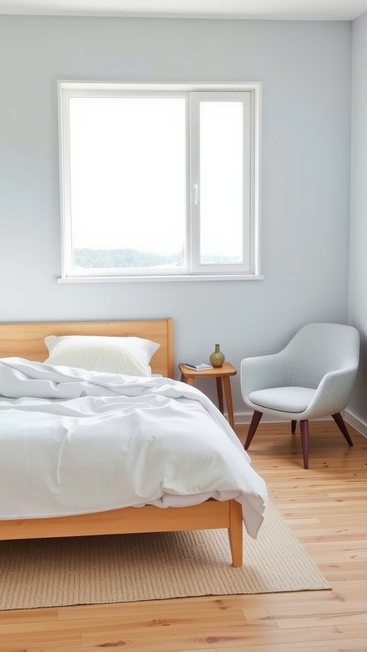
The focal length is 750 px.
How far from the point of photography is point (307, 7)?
4.43 meters

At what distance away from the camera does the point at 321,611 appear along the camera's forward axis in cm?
254

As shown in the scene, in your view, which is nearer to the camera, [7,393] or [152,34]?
[7,393]

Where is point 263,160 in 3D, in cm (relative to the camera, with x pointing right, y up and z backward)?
(51, 106, -477)

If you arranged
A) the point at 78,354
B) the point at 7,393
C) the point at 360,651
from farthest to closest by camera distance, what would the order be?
the point at 78,354, the point at 7,393, the point at 360,651

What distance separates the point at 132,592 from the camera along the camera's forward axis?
267 cm

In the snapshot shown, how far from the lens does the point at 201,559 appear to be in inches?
115

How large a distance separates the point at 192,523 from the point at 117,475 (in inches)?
13.6

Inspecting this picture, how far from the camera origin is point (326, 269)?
493 centimetres

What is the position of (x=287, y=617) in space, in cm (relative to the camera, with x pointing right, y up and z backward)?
(35, -98, -251)

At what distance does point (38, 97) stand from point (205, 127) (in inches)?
41.9

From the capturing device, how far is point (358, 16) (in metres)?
4.64

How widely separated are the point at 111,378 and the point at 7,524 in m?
1.11

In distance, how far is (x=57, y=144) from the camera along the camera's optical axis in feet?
15.2

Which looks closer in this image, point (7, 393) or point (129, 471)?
point (129, 471)

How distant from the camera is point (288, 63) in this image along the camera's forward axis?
4719 millimetres

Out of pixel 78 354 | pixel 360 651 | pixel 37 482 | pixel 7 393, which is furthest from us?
pixel 78 354

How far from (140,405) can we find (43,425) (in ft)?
1.61

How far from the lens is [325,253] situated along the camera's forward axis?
491cm

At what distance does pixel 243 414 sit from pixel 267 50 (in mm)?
2335

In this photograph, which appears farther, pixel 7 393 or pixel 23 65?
pixel 23 65

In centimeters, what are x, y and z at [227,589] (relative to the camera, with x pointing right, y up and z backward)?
(16, -95, -268)

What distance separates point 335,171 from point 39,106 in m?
1.92
